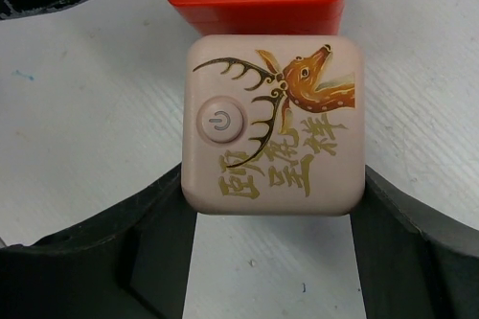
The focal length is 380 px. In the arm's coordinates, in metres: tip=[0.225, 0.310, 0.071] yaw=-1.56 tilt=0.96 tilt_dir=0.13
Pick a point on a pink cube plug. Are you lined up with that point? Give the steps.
Pink cube plug: pixel (272, 124)
Spot straight below the gripper: (274, 170)
Offset right in the image ≈ 0.006 m
Offset up in the image ≈ 0.016 m
Image right, in the arm's axes = (cos(yaw), sin(yaw)) = (cos(-1.56), sin(-1.56)) = (0.011, -1.000)
Image up, in the arm's axes = (-sin(yaw), cos(yaw)) = (1.000, 0.011)
Move = offset right × image right + offset up × image up = 0.006 × (0.011, -1.000) + 0.016 × (1.000, 0.011) = (0.016, -0.006) m
New position = tip + move = (0.225, 0.310) + (0.016, -0.006) = (0.241, 0.304) m
Length of the move = √(0.016² + (-0.006)²) = 0.017 m
Lined up (within 0.02 m)? 0.017 < 0.02, so yes
